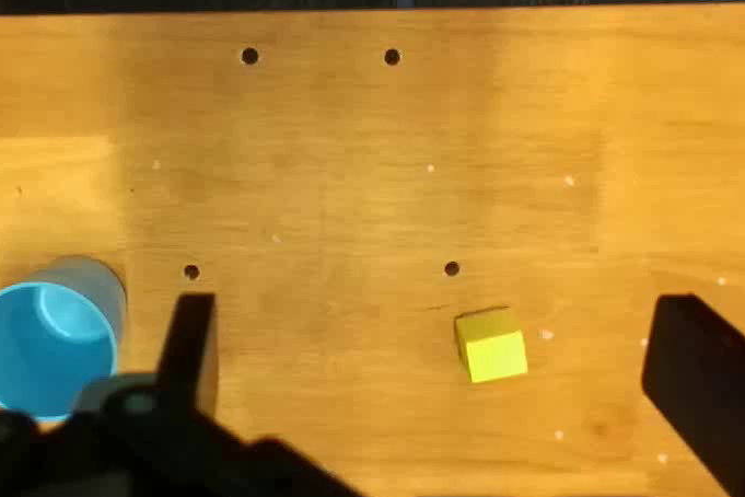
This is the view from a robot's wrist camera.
Input: For this image, determine the depth of the yellow cube near (489, 328). Use metres.
Output: Close to 0.489 meters.
Input: Set the gripper width for the yellow cube near (489, 328): how wide is it, in metres?
Output: It measures about 0.038 meters.
Input: Compute the norm of the vector from the blue cup near (46, 326) to the yellow cube near (489, 328). Use metres.
Output: I get 0.276 meters.
